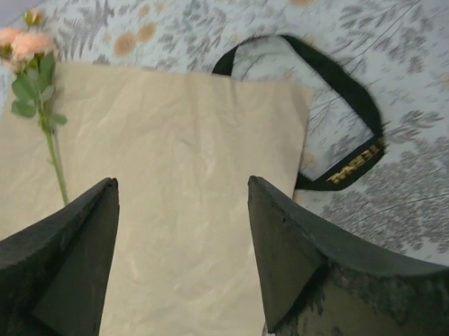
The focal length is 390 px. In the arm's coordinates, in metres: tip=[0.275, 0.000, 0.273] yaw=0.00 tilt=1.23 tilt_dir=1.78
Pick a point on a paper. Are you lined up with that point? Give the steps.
Paper: at (179, 133)
Spot straight below the gripper: (330, 226)
Offset right in the picture ≈ -0.163 m
Offset up in the picture ≈ 0.118 m
Picture right, in the arm's axes = (cos(yaw), sin(yaw)) = (cos(0.00), sin(0.00)) = (1.000, 0.000)
Picture up, in the arm's axes = (-sin(yaw), cos(yaw)) = (0.000, 1.000)
Move = offset right × picture right + offset up × picture up = -0.163 × (1.000, 0.000) + 0.118 × (0.000, 1.000) = (-0.163, 0.118) m
Target = tip + move = (0.275, 0.000) + (-0.163, 0.118) = (0.112, 0.118) m
Distance to move = √((-0.163)² + 0.118²) = 0.201 m
Lined up (within 0.02 m)? 0.201 ≥ 0.02, so no
